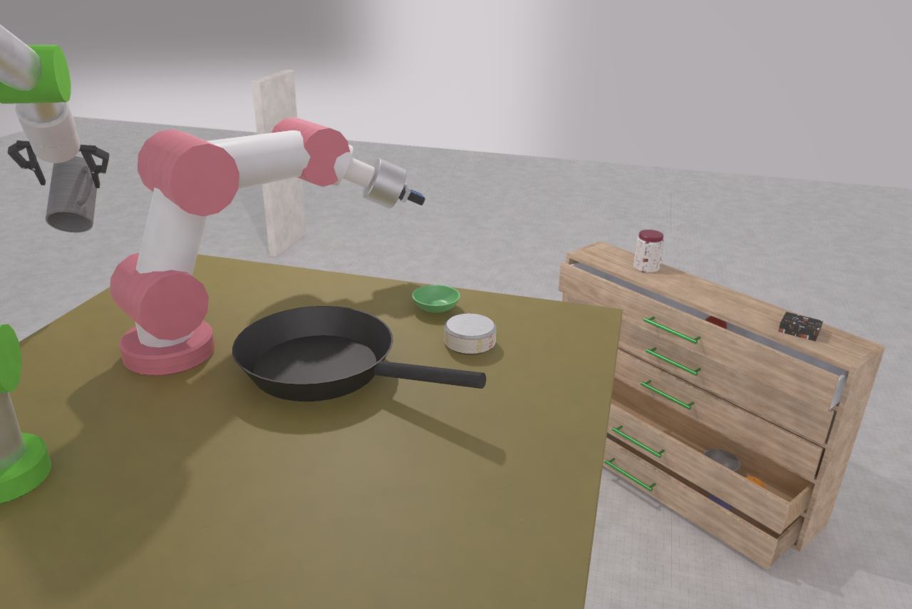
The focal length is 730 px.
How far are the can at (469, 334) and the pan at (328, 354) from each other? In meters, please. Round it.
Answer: 0.23
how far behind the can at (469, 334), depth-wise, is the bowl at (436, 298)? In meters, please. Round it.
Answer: 0.18
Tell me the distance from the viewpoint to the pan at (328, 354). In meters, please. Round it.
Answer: 1.15
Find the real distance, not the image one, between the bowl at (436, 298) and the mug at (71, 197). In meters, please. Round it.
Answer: 0.65
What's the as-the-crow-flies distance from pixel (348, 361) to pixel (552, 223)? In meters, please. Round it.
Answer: 3.25
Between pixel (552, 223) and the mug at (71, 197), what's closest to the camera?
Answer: mug at (71, 197)
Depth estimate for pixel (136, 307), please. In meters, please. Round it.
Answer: 1.04
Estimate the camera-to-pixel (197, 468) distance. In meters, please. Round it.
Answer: 0.90
